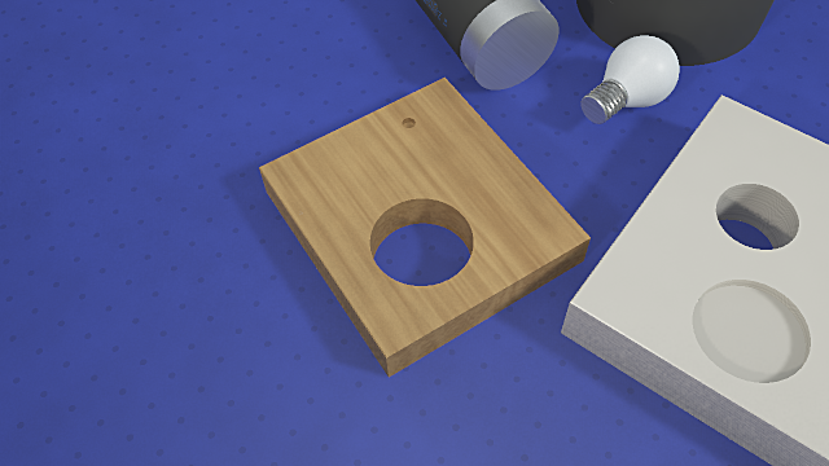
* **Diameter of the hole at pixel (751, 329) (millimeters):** 46 mm
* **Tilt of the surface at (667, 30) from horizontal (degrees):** 88 degrees
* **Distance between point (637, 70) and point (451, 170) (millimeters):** 107 mm
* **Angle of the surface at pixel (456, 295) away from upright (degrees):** 90 degrees
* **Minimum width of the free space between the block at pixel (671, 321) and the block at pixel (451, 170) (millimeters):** 11 mm
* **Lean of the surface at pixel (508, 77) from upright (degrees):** 0 degrees
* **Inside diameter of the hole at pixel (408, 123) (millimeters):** 7 mm
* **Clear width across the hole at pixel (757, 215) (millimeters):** 35 mm
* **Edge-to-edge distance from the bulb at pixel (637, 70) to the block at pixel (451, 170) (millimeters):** 48 mm
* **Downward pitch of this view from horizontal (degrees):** 57 degrees
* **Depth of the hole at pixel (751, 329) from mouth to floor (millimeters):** 5 mm
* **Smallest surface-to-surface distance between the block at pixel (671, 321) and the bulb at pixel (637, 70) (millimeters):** 23 mm
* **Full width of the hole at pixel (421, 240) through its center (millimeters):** 46 mm
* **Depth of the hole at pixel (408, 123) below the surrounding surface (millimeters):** 3 mm
